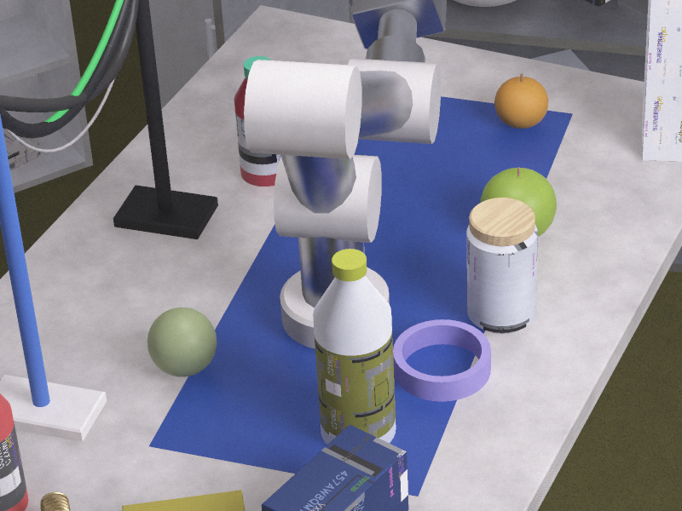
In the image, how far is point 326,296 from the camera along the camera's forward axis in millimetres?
1797

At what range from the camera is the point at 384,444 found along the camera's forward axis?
1.77m

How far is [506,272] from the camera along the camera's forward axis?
1.95 metres

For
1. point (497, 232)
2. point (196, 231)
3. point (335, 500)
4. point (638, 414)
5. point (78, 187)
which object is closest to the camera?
point (335, 500)

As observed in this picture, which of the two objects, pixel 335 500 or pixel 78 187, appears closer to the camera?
pixel 335 500

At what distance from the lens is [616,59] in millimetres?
3485

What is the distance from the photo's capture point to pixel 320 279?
1.96m

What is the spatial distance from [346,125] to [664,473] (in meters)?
1.39

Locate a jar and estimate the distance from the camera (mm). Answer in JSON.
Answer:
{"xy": [502, 265], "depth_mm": 1940}

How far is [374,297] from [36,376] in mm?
338

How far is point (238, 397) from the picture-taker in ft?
6.37

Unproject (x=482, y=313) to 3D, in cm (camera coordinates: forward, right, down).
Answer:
(198.5, 13.7, 5.7)

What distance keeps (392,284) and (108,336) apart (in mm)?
291

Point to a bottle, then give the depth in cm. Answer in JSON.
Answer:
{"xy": [354, 353], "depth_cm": 179.6}

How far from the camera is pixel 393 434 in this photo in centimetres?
188.4

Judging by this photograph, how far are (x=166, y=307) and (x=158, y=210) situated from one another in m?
0.15

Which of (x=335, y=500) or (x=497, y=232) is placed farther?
(x=497, y=232)

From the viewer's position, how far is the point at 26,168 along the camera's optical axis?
3674mm

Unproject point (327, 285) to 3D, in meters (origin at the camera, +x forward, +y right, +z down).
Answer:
(1.963, -0.013, 0.029)
